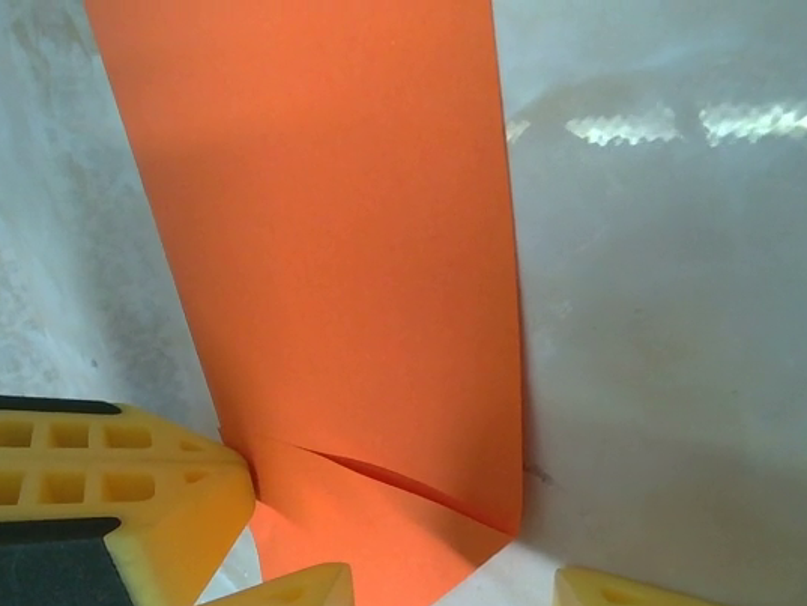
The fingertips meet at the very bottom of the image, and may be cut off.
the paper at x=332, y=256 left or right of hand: left
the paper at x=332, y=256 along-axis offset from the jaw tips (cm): 3
